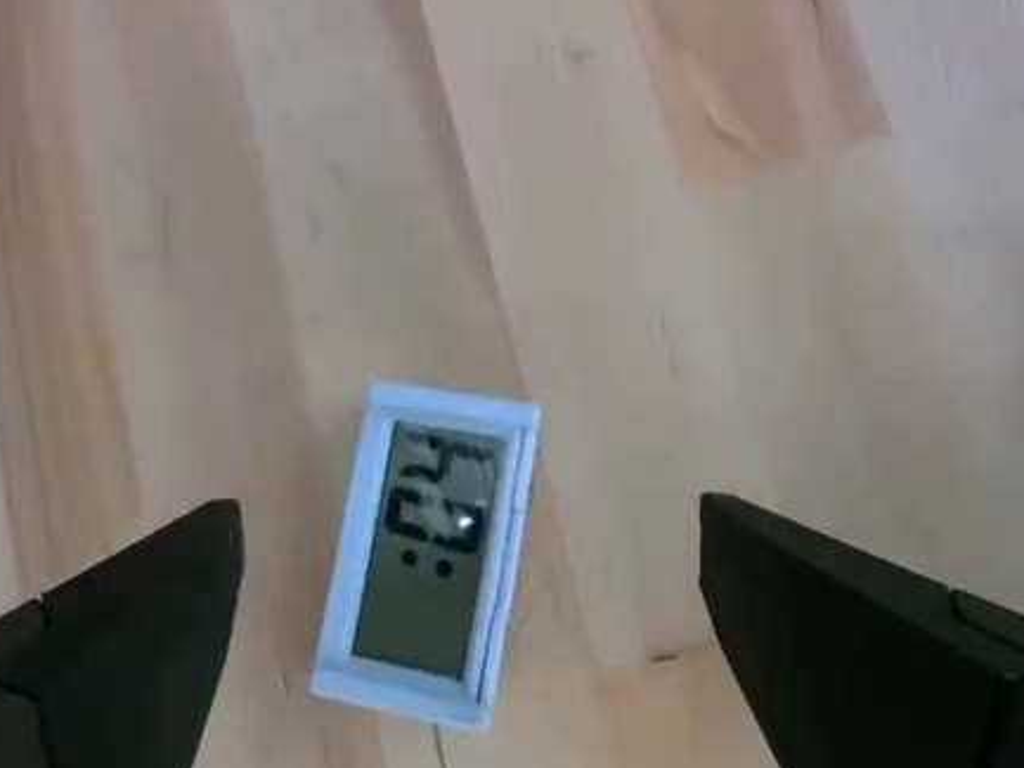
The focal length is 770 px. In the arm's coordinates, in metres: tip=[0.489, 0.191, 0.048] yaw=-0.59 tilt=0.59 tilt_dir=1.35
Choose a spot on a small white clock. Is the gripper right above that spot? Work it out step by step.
Small white clock: at (429, 577)
Spot straight below the gripper: (518, 540)
Error right in the picture: about -0.017 m
Error up in the picture: about -0.008 m
Picture right, in the arm's axes = (cos(yaw), sin(yaw)) = (cos(-0.59), sin(-0.59)) = (0.831, -0.556)
Picture up, in the arm's axes = (-sin(yaw), cos(yaw)) = (0.556, 0.831)
Move = error right * picture right + error up * picture up = -0.017 * (0.831, -0.556) + (-0.008) * (0.556, 0.831) = (-0.019, 0.003) m
Goal = tip + move = (0.489, 0.191) + (-0.019, 0.003) = (0.470, 0.194) m
Distance to move = sqrt((-0.019)^2 + 0.003^2) = 0.019 m
Lined up (within 0.02 m)? 0.019 < 0.02, so yes
